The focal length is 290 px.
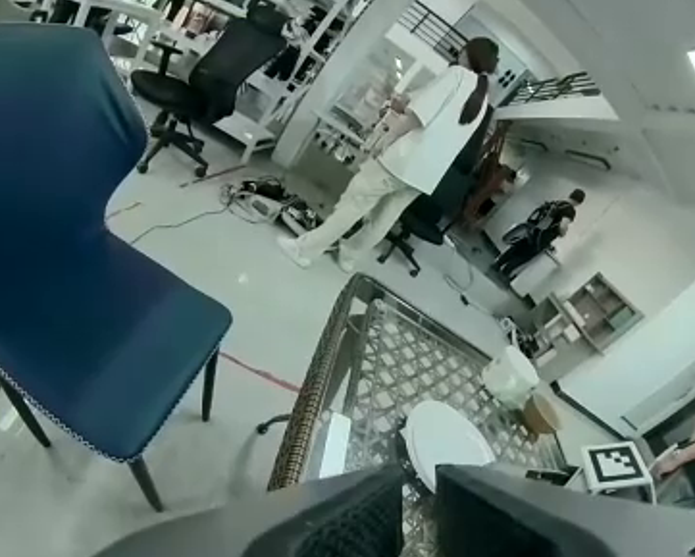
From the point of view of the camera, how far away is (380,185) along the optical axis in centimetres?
158.5

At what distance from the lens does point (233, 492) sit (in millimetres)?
684

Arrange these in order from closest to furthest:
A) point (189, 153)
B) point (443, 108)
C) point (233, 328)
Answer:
point (233, 328) → point (443, 108) → point (189, 153)

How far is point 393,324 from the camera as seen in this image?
0.542m

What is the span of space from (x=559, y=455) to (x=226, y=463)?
0.903 meters

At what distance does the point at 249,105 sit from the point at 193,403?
281.2 centimetres

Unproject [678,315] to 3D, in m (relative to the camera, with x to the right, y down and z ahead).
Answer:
(3.331, 0.247, 1.767)

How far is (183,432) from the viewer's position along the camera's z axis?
752 millimetres

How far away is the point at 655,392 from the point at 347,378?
4.444 m

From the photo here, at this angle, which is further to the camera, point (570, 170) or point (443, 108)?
point (570, 170)

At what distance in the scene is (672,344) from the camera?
6.228 ft

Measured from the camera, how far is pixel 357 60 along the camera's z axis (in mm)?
2311

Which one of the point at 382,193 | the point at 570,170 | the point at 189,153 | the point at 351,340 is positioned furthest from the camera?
the point at 570,170

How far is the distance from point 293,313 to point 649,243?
3808mm

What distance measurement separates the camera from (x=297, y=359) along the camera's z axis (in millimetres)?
1194

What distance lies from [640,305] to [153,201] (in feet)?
13.494

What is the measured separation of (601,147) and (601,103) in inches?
40.00

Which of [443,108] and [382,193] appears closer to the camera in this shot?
[443,108]

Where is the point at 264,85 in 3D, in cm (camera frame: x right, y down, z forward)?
(-69.7, -151.7, 216.7)

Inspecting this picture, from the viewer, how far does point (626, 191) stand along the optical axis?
285.1 cm

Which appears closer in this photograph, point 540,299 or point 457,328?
point 457,328

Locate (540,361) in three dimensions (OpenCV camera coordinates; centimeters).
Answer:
(203.9, 86.0, 256.5)

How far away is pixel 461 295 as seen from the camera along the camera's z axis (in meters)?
2.961
